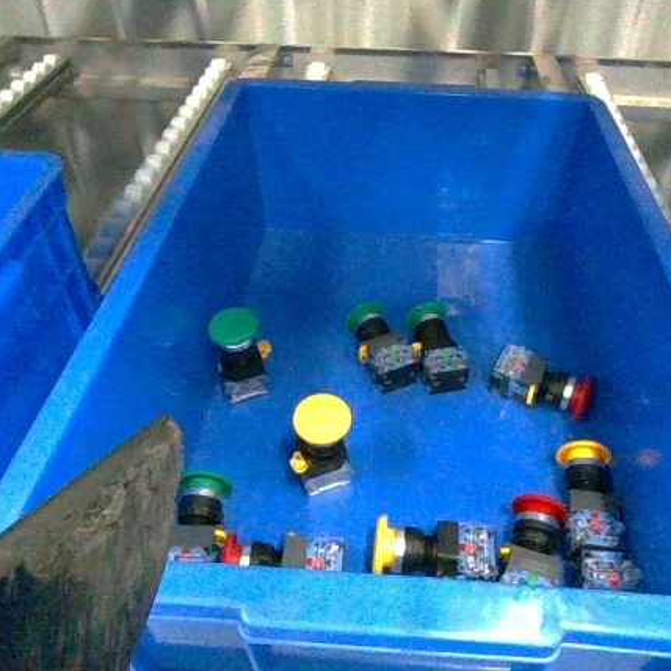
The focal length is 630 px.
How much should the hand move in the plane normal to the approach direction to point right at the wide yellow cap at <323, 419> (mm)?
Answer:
The gripper should go 43 millimeters left and 215 millimeters down.
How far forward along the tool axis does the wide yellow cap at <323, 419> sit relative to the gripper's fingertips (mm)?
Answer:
255 millimeters in the pointing direction.
